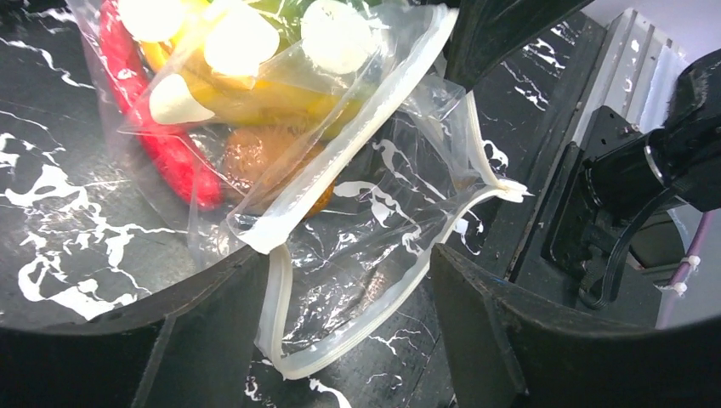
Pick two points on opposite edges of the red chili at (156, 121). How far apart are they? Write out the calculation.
True size ~ 10.9 cm
Edges: (100, 26), (208, 209)
Apparent size = sqrt((208 - 100)**2 + (209 - 26)**2) = 212 px
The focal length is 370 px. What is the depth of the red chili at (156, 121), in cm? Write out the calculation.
Distance = focal length * true size / apparent size = 370 * 10.9 / 212 = 19.0 cm
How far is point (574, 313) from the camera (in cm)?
8.1
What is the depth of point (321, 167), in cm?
12.0
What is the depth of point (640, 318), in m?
0.300
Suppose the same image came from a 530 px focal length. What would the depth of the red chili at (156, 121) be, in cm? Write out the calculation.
Distance = focal length * true size / apparent size = 530 * 10.9 / 212 = 27.2 cm
